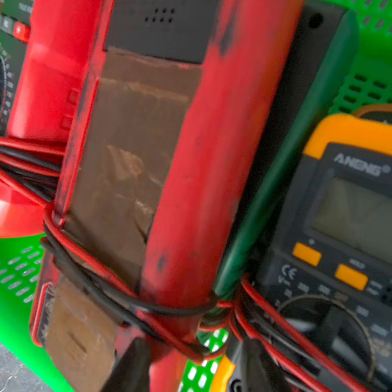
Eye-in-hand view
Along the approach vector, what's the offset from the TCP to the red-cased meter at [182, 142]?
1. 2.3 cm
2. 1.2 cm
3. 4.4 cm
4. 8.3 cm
1
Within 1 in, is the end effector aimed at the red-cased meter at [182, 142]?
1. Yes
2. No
2
